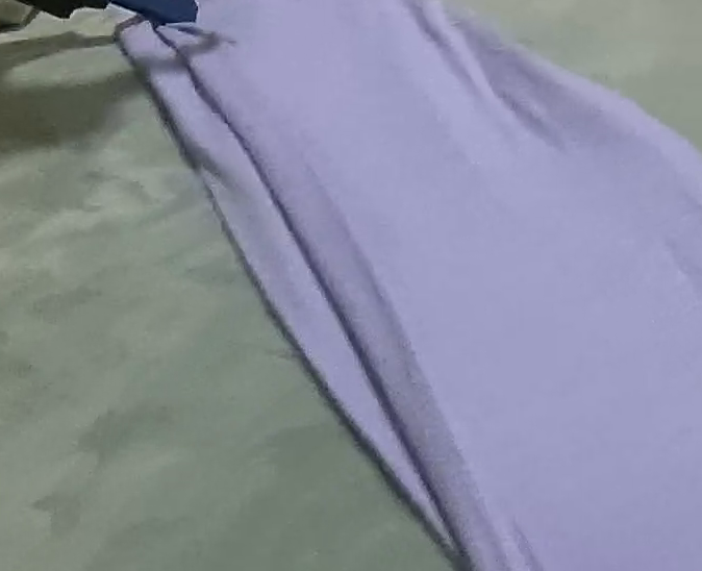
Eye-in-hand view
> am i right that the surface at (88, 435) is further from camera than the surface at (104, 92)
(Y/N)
N.
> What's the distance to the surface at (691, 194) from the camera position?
251 mm.
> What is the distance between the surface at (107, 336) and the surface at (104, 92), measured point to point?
152 mm.
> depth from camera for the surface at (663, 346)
206 mm.
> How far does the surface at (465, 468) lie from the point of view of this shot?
179 mm.
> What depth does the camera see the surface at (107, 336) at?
219 mm.
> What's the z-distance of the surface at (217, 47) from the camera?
340 mm.
